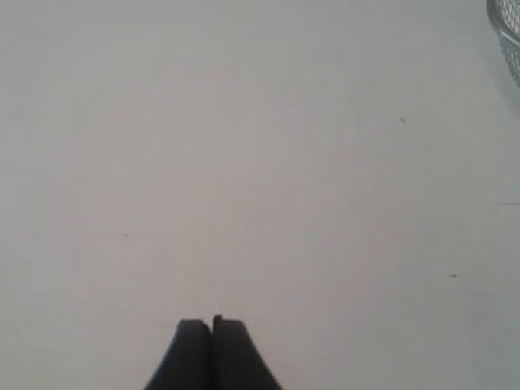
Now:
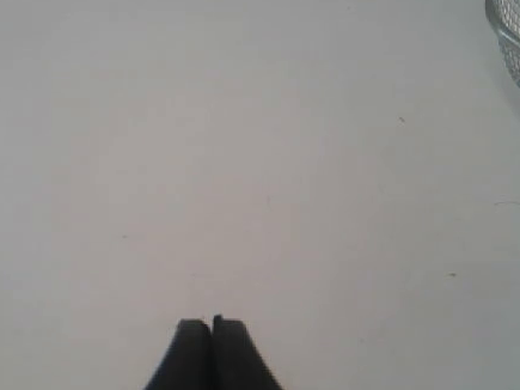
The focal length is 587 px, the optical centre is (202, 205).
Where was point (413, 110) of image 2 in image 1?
[413, 111]
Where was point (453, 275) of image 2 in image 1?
[453, 276]
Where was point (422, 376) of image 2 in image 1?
[421, 376]
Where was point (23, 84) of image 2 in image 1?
[23, 81]
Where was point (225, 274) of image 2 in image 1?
[223, 273]
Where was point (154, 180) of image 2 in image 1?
[154, 178]
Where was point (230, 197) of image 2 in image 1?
[229, 196]
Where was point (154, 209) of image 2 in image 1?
[153, 208]
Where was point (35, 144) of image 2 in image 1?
[34, 141]
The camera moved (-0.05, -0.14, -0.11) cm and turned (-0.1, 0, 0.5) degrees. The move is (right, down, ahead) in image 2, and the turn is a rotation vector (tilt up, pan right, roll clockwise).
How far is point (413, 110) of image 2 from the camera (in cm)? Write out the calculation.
Same point in image 1: (413, 111)
Lens distortion: small
With the camera's turn undone = (413, 111) rotated by (0.1, 0, -0.5) degrees = (412, 108)
Shift in y = 108 − 110 = -2 px, too small to triangulate
Depth by eye ≈ 39.8 cm
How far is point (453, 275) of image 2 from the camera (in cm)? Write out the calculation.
Same point in image 1: (453, 276)
Lens distortion: small
With the camera's turn undone = (453, 276) rotated by (0.1, 0, -0.5) degrees = (454, 273)
Shift in y = 273 − 275 = -2 px, too small to triangulate
Depth by eye ≈ 28.9 cm
